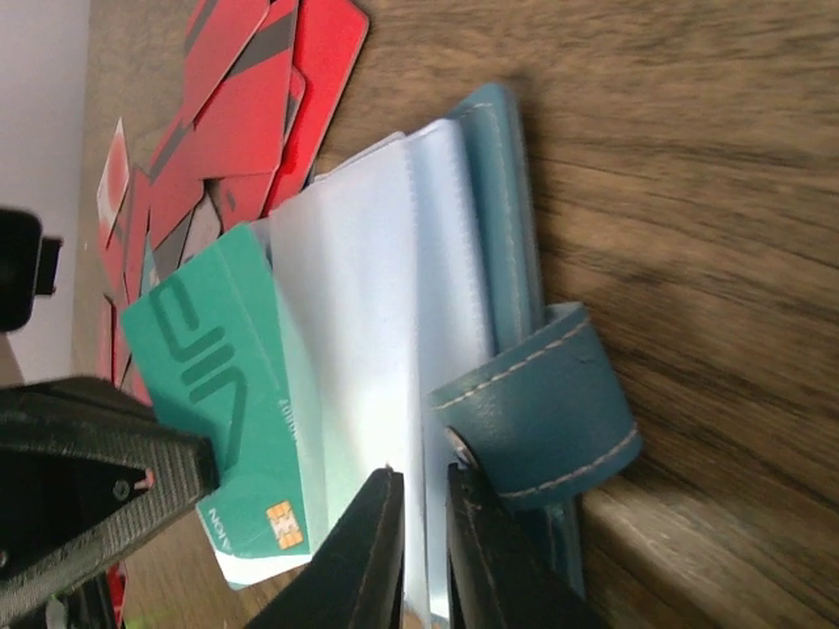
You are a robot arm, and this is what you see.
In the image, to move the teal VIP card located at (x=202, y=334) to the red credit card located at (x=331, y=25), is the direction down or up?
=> up
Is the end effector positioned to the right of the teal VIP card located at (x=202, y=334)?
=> yes
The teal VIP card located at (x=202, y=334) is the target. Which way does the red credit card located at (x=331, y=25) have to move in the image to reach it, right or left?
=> left
